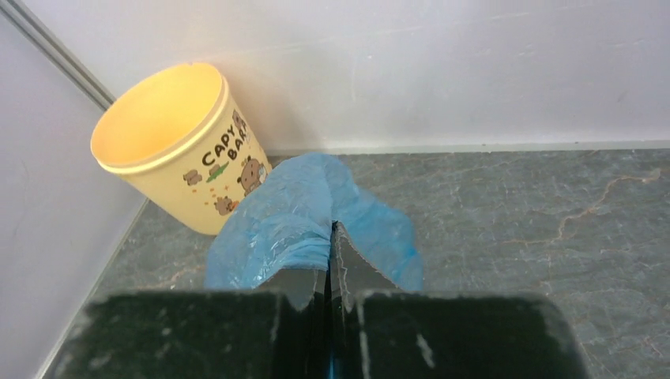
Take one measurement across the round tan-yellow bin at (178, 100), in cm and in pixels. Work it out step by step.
Actual span ≈ 20.4 cm
Edge pixels: (143, 193), (230, 95)
Span in pixels = √((230 - 143)² + (193 - 95)²) = 131 px
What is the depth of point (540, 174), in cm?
56.1
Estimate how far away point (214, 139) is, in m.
0.507
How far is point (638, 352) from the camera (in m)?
0.396
